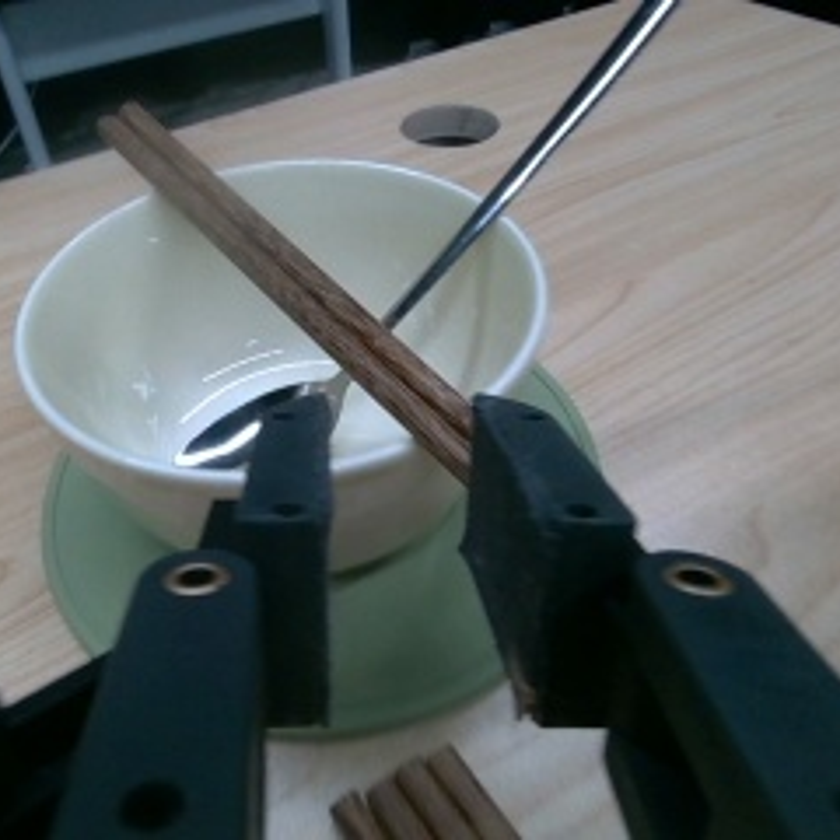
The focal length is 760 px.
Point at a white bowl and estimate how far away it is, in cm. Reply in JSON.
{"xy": [159, 341], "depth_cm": 22.3}
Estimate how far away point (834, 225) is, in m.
0.30
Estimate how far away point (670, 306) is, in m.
0.27
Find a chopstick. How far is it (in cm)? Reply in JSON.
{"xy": [369, 351], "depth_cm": 14.3}
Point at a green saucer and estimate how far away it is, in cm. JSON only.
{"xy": [414, 659], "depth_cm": 17.9}
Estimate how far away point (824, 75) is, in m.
0.39
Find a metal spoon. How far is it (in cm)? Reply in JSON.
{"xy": [218, 449], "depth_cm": 20.7}
